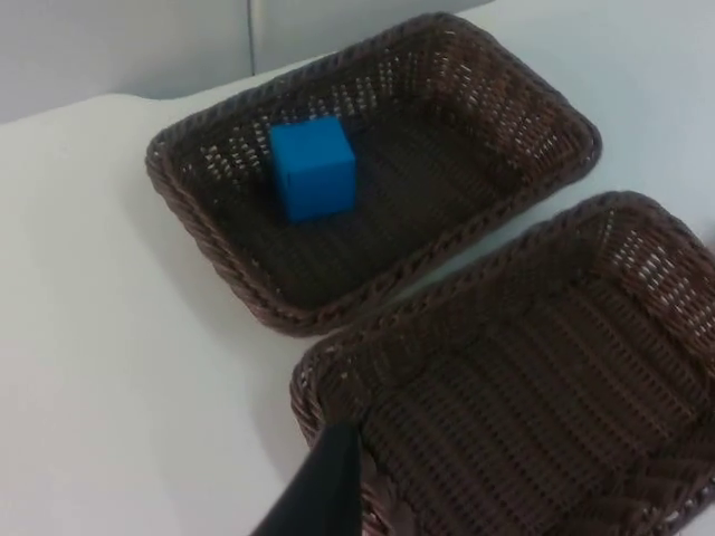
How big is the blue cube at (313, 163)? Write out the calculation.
True span ~ 6.7 cm
Endpoints: (307, 121), (322, 214)
Apparent span = sqrt((322 - 307)**2 + (214 - 121)**2) = 94 px
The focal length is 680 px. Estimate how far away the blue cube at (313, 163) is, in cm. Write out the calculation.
Distance = focal length * true span / apparent span = 680 * 6.7 / 94 = 48.5 cm
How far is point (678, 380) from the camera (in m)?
0.467
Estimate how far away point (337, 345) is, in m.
0.408
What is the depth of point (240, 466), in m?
0.428
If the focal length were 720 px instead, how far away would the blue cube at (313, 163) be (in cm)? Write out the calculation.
Distance = focal length * true span / apparent span = 720 * 6.7 / 94 = 51.3 cm
